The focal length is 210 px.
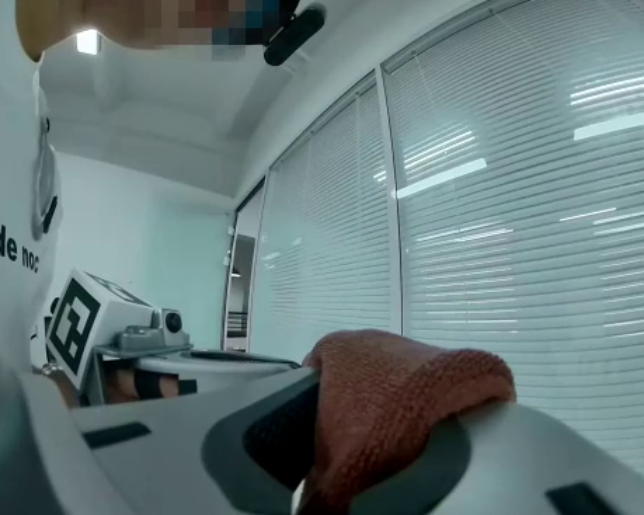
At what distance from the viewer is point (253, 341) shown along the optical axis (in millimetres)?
1238

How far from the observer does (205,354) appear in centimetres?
15.4

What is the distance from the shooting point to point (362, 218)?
2.346 ft

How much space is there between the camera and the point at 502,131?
1.202ft

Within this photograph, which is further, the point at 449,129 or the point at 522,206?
the point at 449,129

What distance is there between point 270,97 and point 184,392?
252.4 centimetres

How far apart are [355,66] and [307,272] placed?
1.083m

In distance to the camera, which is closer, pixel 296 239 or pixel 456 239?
pixel 456 239

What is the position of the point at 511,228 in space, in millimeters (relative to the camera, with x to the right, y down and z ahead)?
(394, -65, 343)

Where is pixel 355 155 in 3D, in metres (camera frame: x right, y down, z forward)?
(0.132, -0.420, 0.811)

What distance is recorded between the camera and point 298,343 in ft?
2.930

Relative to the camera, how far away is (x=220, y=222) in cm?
208.2

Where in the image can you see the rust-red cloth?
(401, 393)

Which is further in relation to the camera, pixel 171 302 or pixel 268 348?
pixel 171 302

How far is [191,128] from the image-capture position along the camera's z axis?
1.990 meters

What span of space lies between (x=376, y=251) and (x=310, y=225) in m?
0.412

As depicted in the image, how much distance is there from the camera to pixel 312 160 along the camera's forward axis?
1.082 meters

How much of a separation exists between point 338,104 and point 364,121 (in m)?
0.265
